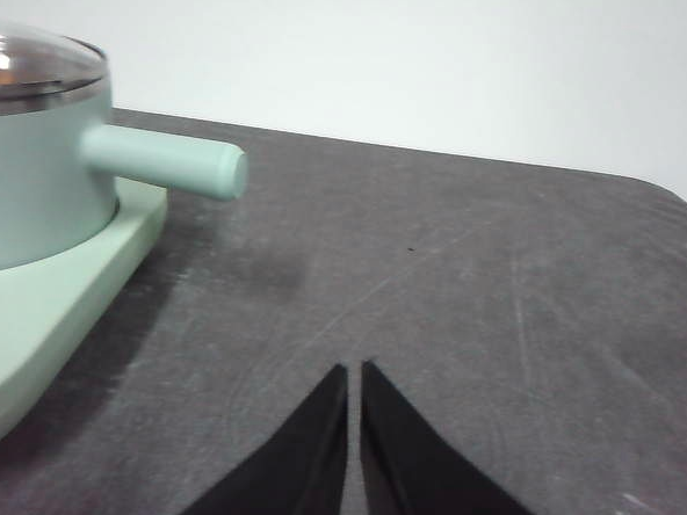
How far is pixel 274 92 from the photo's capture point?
69.5cm

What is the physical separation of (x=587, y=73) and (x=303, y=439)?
71.1 centimetres

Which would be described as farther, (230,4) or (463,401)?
(230,4)

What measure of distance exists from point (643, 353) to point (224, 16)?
58.9cm

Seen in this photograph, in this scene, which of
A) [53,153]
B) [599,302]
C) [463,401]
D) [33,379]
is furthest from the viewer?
[599,302]

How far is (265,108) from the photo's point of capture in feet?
2.310

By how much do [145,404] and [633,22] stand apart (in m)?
0.682

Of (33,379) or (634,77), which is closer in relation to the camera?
(33,379)

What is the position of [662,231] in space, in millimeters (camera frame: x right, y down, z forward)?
(349, -29, 571)

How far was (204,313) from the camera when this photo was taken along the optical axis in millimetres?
349

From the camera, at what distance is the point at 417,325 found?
1.207 ft

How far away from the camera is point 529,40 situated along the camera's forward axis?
0.651m

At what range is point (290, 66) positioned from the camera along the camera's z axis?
680 mm

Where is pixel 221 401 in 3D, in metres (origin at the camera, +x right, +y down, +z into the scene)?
(-0.066, 0.079, 0.286)

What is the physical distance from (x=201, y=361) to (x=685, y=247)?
0.501 m

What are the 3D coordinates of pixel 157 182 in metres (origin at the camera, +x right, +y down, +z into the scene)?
(-0.101, -0.041, 0.285)

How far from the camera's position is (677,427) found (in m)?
0.311

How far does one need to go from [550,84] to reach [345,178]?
30.9 cm

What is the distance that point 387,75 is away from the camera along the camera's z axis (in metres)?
0.682

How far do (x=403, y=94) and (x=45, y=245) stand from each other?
0.518 m

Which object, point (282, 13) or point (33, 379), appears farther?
point (282, 13)

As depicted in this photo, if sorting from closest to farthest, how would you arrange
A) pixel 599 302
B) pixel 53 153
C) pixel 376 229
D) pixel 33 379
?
pixel 33 379 < pixel 53 153 < pixel 599 302 < pixel 376 229

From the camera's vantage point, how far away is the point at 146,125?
65.3 centimetres
